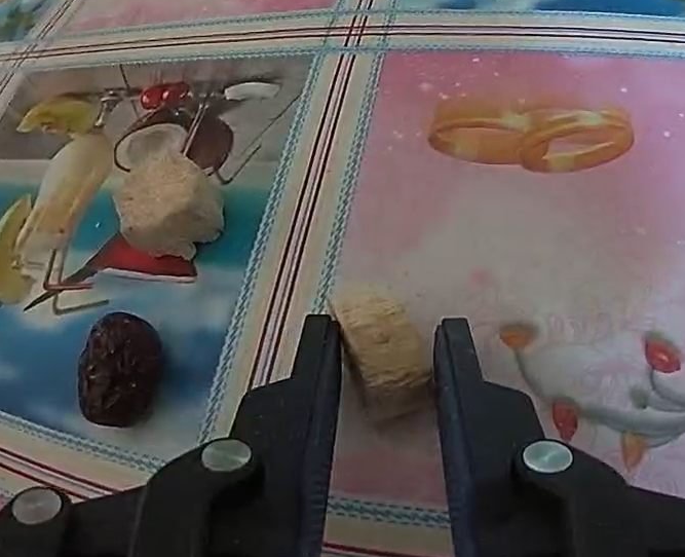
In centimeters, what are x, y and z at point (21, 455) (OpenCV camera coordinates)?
(-8.0, 4.7, 14.0)

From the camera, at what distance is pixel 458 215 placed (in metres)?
0.150

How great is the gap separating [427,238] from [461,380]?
0.054 m

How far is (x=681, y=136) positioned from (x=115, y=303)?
0.155 metres

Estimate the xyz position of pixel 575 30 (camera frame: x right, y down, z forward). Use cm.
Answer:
(7.1, -7.4, 17.4)

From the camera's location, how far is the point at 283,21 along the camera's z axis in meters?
0.203

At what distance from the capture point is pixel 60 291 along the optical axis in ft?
0.539

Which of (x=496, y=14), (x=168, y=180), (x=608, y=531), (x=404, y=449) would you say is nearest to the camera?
(x=608, y=531)

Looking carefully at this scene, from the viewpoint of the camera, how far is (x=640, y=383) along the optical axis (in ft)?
0.393

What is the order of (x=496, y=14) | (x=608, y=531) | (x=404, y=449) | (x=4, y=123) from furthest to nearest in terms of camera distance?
(x=4, y=123)
(x=496, y=14)
(x=404, y=449)
(x=608, y=531)

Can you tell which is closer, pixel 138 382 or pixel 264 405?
pixel 264 405

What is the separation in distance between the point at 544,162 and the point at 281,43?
0.097 meters

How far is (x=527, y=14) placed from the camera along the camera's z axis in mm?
182

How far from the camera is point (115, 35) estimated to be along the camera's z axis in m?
0.223

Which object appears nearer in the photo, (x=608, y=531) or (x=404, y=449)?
(x=608, y=531)

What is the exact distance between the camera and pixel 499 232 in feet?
0.476

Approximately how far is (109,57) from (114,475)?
6.07 inches

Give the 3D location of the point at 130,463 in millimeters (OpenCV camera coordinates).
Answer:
(-48, 43, 135)

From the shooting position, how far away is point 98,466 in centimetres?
13.6

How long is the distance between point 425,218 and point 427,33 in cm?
7.0

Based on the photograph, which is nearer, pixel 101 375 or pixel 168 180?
pixel 101 375

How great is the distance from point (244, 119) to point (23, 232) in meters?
0.079

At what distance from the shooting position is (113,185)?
0.180 metres
